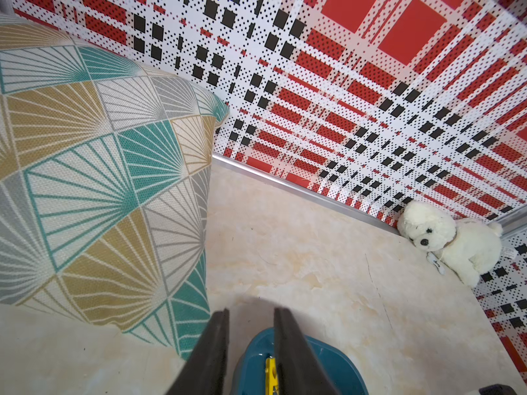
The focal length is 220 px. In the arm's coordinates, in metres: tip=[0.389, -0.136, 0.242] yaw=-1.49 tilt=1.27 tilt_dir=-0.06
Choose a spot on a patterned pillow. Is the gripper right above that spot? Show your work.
Patterned pillow: at (72, 135)
Spot straight below the gripper: (166, 385)
Offset right in the picture ≈ -0.138 m
Offset up in the picture ≈ 0.138 m
Picture right, in the arm's axes = (cos(yaw), sin(yaw)) = (cos(-1.49), sin(-1.49)) = (0.081, -0.997)
Picture up, in the arm's axes = (-sin(yaw), cos(yaw)) = (0.997, 0.081)
Move = offset right * picture right + offset up * picture up = -0.138 * (0.081, -0.997) + 0.138 * (0.997, 0.081) = (0.126, 0.149) m
Goal = tip + move = (0.389, -0.136) + (0.126, 0.149) = (0.515, 0.013) m
Length of the move = sqrt(0.126^2 + 0.149^2) = 0.195 m
Lined up (within 0.02 m)? 0.195 >= 0.02, so no
